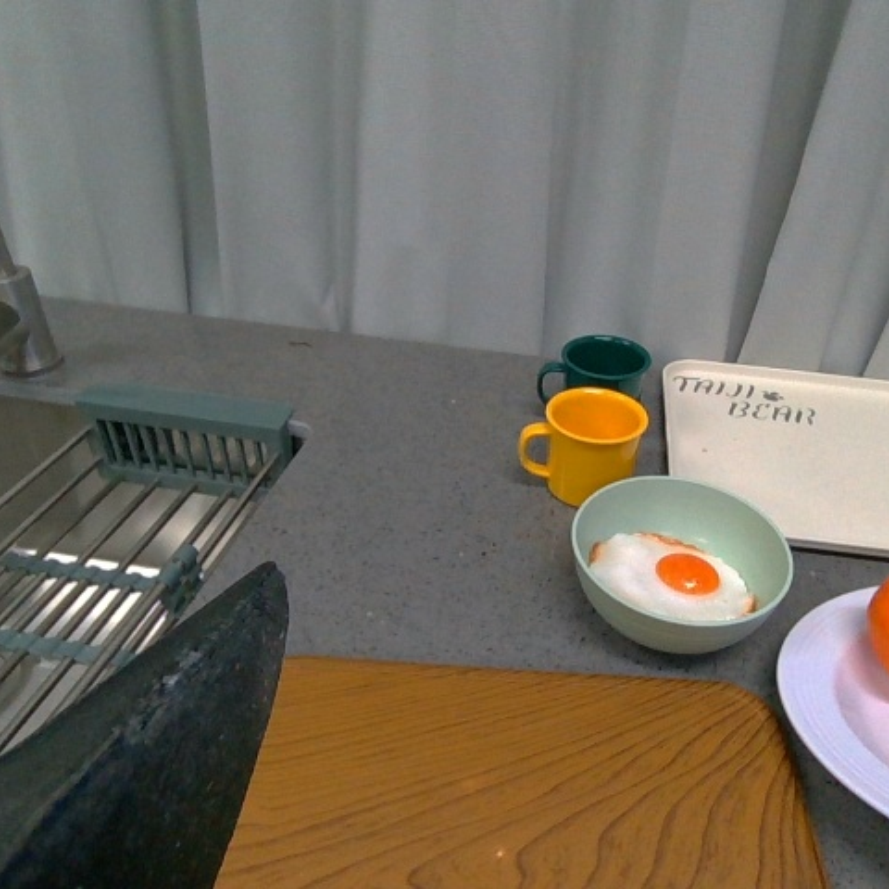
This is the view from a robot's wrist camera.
Operator: How far to the left or right of where the gripper is pointing is the plate located at (x=869, y=732)?
A: 0.172 m right
B: 0.172 m left
Robot: A: 0.172 m right
Operator: How far forward is the wooden board located at (x=404, y=773), measured from the fingertips along where the gripper points?
A: 0.155 m
B: 0.085 m
Robot: A: 0.155 m
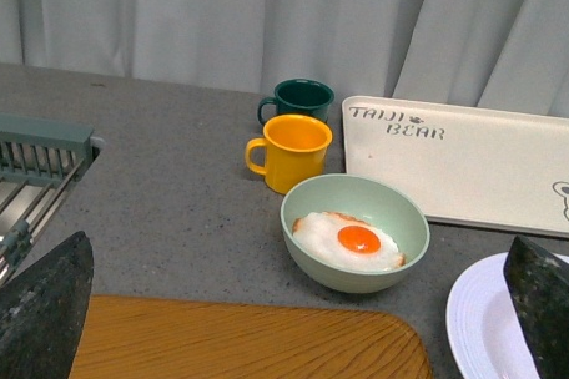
Operator: How far to the left or right of where the gripper is pointing is the plate located at (x=486, y=335)?
A: 0.176 m left
B: 0.176 m right
Robot: B: 0.176 m right
Operator: How far forward is the wooden board located at (x=171, y=375), measured from the fingertips along where the gripper points?
A: 0.027 m
B: 0.048 m
C: 0.154 m
D: 0.086 m
Robot: C: 0.154 m
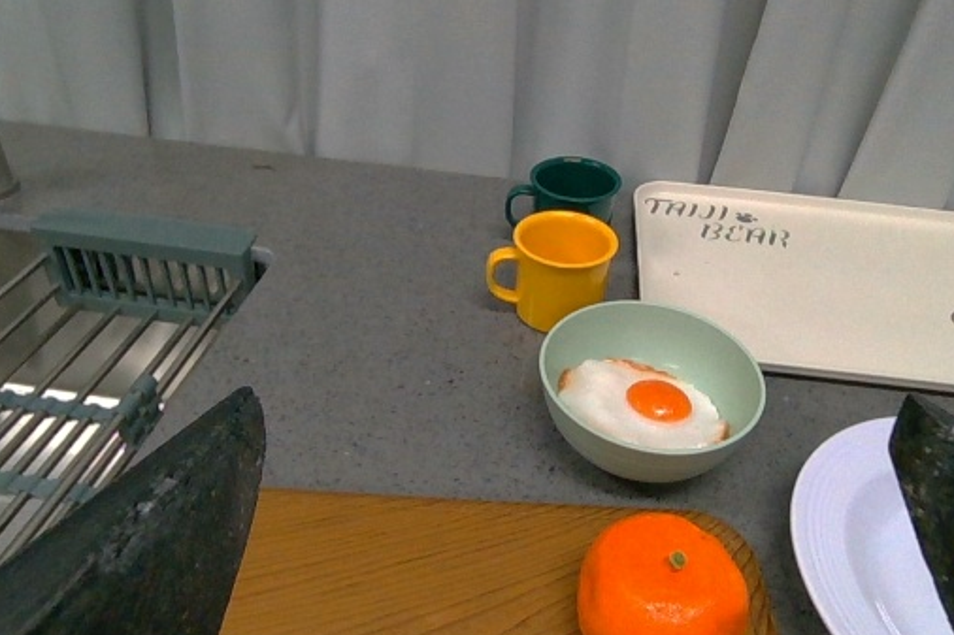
Operator: How far to the left or right of where the gripper is pointing is the plate located at (x=870, y=586)?
A: 0.177 m right
B: 0.177 m left
Robot: A: 0.177 m right
Operator: How far forward is the wooden board located at (x=379, y=605), measured from the fingertips along where the gripper points?
A: 0.329 m
B: 0.154 m
C: 0.072 m
D: 0.706 m
Robot: B: 0.154 m
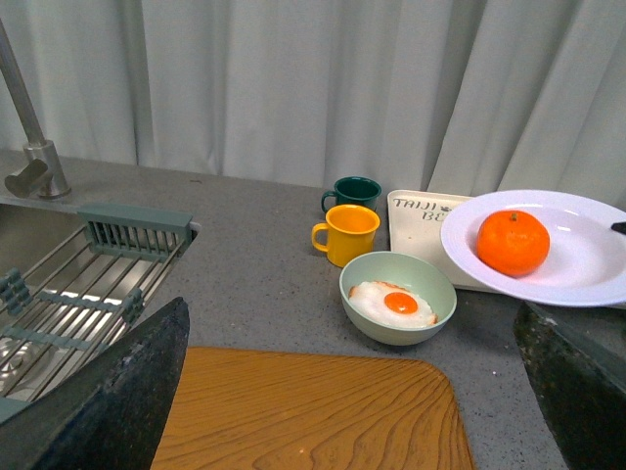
Operator: How far to the left or right of where the gripper is pointing is the plate located at (x=581, y=273)?
A: 0.295 m left
B: 0.295 m right
Robot: B: 0.295 m right
Operator: How far forward is the wooden board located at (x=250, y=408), measured from the fingertips along where the gripper points?
A: 0.086 m
B: 0.155 m
Robot: B: 0.155 m
